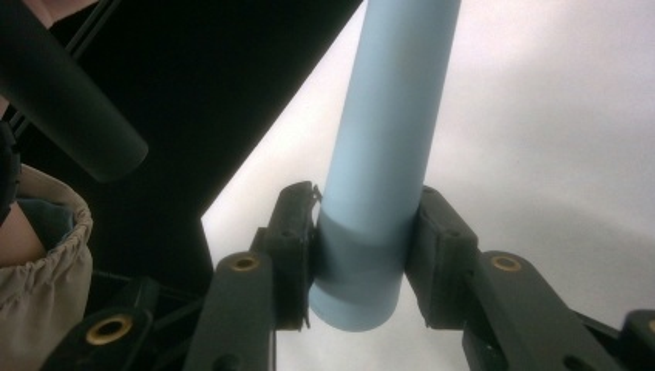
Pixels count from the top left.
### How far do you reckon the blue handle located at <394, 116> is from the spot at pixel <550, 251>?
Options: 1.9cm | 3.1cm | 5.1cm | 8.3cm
8.3cm

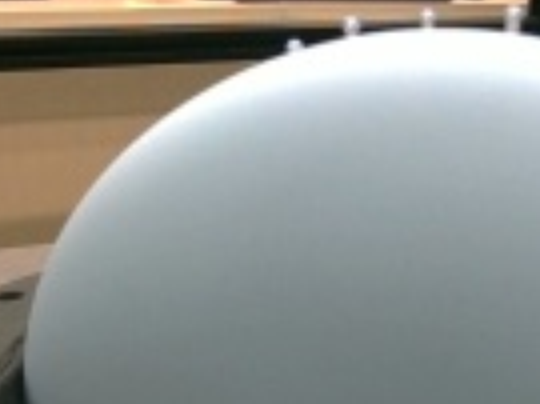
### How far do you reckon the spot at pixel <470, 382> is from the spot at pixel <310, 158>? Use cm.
2.1cm

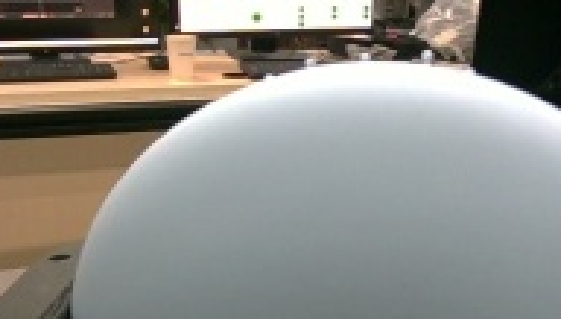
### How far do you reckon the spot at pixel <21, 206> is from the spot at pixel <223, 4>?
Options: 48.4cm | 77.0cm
77.0cm

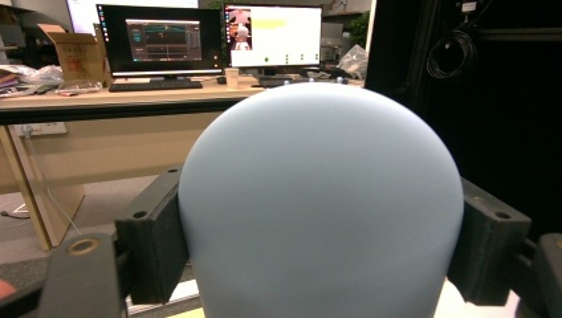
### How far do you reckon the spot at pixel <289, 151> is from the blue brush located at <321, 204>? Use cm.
1.4cm

